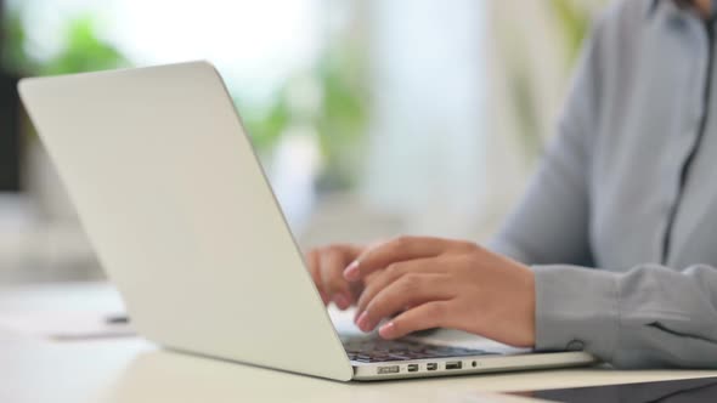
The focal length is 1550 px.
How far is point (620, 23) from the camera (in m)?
1.484
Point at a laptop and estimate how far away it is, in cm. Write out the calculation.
Position in the image: (213, 232)
Edge pixels: (23, 81), (587, 363)
Size in pixels = √((587 - 23)² + (363 - 81)²) = 631 px
Physical size ≈ 41.6 cm
Depth = focal length · physical size / size in pixels = 1550 · 41.6 / 631 = 102.2 cm
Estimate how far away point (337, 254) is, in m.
1.204
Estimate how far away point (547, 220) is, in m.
1.488
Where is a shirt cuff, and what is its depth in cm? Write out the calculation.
Position in the image: (576, 310)
Edge pixels: (543, 266), (611, 358)
Size in pixels = √((611 - 543)² + (358 - 266)²) = 114 px
Physical size ≈ 7.8 cm
Depth = focal length · physical size / size in pixels = 1550 · 7.8 / 114 = 106.1 cm
